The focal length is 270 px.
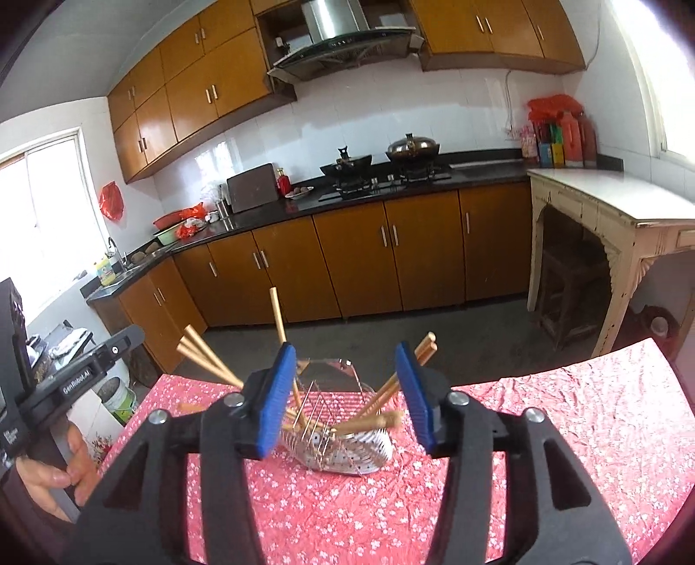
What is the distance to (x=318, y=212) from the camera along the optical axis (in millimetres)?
1351

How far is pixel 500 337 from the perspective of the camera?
3.972 feet

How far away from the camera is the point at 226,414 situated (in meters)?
0.07

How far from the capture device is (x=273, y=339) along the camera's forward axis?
1712 mm

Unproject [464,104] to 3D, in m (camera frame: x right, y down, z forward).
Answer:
(0.785, -1.198, 1.360)

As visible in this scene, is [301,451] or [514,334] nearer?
[301,451]

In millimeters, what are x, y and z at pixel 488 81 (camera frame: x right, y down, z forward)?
(959, -1369, 1226)

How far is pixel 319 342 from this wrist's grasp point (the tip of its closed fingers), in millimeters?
1503

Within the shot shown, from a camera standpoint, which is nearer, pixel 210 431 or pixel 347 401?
pixel 210 431

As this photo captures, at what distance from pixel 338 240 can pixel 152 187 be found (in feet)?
6.82

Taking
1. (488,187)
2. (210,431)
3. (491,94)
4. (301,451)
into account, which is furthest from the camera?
(491,94)

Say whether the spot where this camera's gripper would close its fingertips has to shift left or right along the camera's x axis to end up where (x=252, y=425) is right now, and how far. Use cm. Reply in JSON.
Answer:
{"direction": "left", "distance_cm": 2.9}

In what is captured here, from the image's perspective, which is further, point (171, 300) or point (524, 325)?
point (171, 300)

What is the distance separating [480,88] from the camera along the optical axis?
50.03 inches

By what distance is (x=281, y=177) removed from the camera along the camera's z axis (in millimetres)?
1776

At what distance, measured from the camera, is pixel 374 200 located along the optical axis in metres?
1.27

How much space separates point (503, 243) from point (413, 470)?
1305mm

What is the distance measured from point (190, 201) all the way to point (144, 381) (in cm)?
161.0

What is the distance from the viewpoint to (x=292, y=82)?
4.636 feet

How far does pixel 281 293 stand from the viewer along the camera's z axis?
1.65m

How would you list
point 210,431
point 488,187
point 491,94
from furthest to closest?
1. point 491,94
2. point 488,187
3. point 210,431

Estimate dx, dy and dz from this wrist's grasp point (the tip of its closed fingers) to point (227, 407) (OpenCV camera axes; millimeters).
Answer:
(-38, 2, -58)

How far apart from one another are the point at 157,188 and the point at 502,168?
2908 millimetres

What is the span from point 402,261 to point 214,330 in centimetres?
155.1

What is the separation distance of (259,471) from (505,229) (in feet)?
4.71

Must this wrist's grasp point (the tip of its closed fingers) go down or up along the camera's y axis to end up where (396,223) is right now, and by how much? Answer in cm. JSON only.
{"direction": "up", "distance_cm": 34.1}

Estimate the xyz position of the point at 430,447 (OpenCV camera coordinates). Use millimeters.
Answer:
(25, 48, 65)
